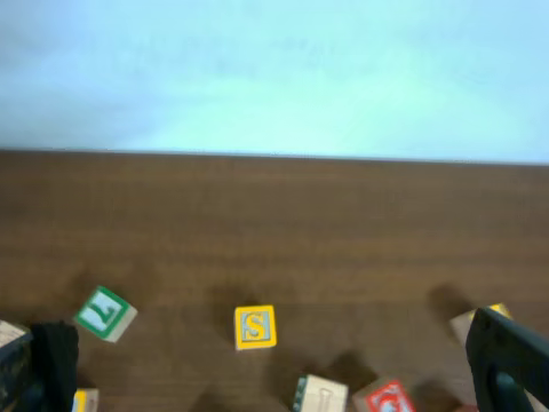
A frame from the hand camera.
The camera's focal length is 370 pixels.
What's the depth to the spot at (239, 395)?
approx. 0.292 m
Which is nearer to us in this shot, the spot at (331, 239) or the spot at (264, 359)?
the spot at (264, 359)
At what distance from the camera does the spot at (57, 52) appear?
approx. 0.255 m
At what distance from the camera does the spot at (486, 286) appear?
approx. 0.358 m
how far away is the spot at (190, 142) from the camera in this shot
approx. 0.365 m
Range to the spot at (86, 135)?
approx. 0.346 m
Distance between the spot at (331, 239) and the spot at (264, 359) please
approx. 0.124 m
